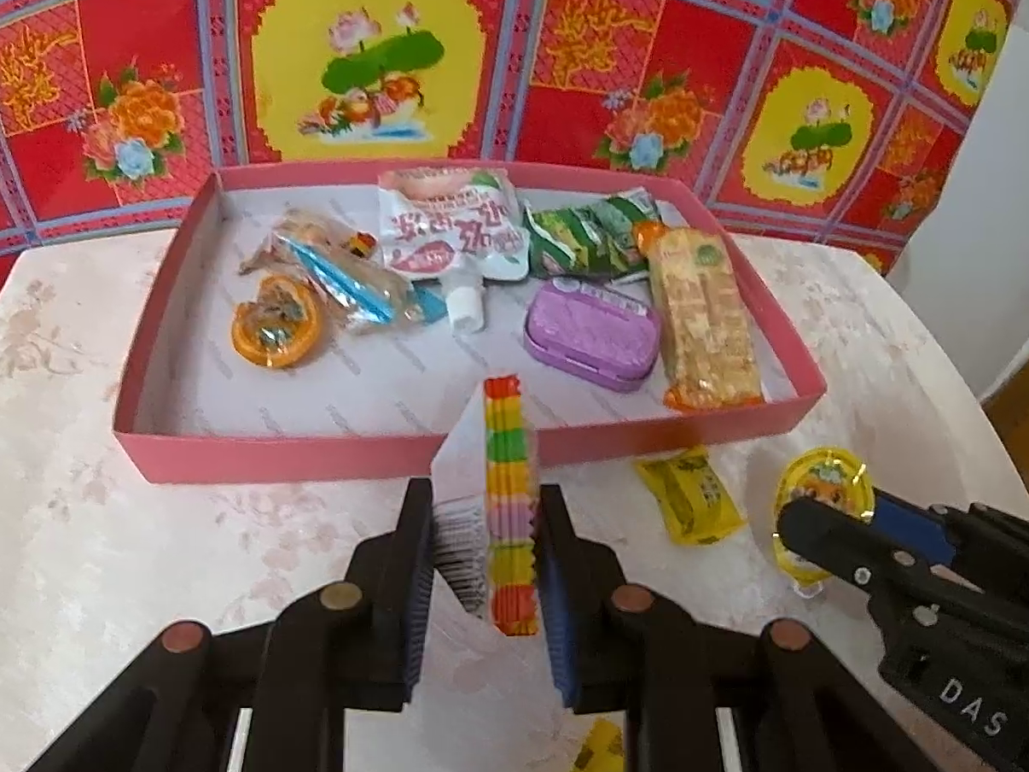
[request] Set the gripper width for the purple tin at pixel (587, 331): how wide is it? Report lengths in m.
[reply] 0.058 meters.
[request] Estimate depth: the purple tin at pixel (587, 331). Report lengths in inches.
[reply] 8.4 inches.
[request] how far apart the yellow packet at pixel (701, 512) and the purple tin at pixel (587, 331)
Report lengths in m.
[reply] 0.088 meters.
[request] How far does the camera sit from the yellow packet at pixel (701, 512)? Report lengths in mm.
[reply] 165 millimeters.
